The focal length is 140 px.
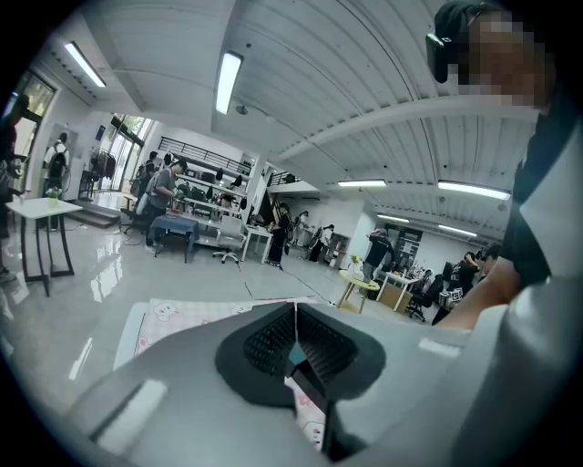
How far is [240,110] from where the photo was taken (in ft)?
4.912

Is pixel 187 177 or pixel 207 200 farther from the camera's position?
pixel 207 200

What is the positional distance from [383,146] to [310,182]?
8.770ft

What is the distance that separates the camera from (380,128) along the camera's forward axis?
1487 millimetres

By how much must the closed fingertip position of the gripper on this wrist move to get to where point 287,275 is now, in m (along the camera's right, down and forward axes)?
(-0.134, 0.832, 2.848)

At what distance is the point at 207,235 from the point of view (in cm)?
304.9

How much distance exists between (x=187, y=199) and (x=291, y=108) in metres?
2.545

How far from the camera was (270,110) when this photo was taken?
1.830 metres

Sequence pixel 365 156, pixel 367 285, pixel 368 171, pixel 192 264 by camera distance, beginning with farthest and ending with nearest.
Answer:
pixel 368 171, pixel 365 156, pixel 192 264, pixel 367 285

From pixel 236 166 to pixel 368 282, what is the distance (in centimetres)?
872.2

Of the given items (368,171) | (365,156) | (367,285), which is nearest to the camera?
(367,285)

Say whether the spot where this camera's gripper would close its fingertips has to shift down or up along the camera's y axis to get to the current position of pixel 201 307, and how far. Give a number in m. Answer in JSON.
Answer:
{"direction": "down", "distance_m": 0.200}

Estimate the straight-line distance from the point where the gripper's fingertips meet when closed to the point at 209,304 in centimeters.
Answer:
49.8

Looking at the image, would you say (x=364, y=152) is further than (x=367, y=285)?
Yes

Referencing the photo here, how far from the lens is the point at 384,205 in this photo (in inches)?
172.56

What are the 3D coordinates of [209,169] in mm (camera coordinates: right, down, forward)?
(-1803, -1443, 2562)

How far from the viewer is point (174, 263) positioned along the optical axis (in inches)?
69.78

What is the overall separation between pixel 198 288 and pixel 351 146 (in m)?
3.354

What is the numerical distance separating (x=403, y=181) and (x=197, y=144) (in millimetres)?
9412

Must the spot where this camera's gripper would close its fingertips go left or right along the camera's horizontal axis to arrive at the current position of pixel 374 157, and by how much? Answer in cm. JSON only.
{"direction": "right", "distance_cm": 155.7}

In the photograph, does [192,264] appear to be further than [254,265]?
No

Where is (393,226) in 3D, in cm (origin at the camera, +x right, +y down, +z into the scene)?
(412.7, -37.3, 497.8)

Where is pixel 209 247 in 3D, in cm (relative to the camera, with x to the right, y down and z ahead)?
(-196.1, 28.0, 292.6)

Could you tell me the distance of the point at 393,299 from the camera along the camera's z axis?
260.4 cm

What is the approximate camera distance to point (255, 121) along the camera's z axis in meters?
2.183

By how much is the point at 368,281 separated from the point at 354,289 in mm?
1715

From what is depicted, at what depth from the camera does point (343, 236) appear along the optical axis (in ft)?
15.090
